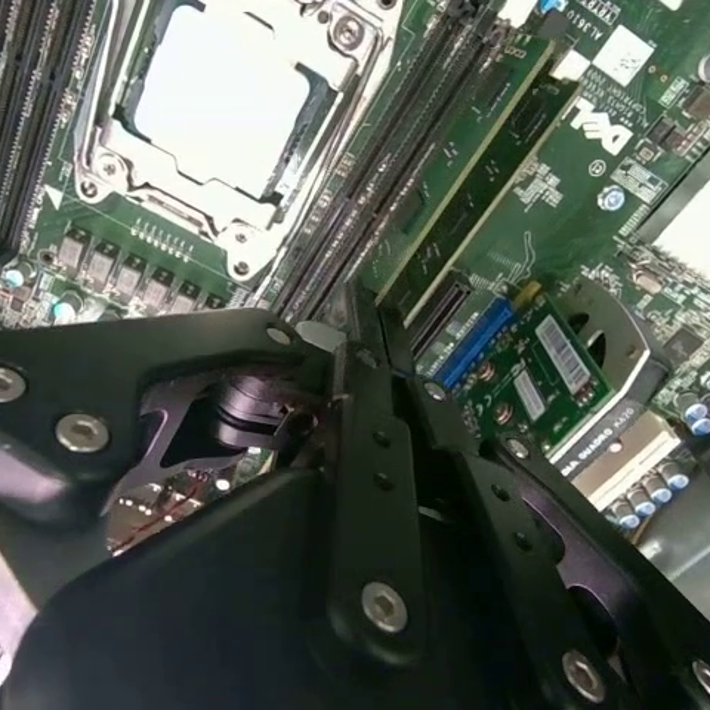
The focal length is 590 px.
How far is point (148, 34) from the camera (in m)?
0.16
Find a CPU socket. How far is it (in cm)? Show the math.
Location: (225, 107)
Endpoints: (108, 31), (342, 155)
Apparent size = sqrt((342 - 108)^2 + (155 - 31)^2) = 265 px
True size: about 7.6 cm
Distance = focal length * true size / apparent size = 590 * 7.6 / 265 = 16.9 cm
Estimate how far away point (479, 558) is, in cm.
8.4
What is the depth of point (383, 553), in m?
0.07
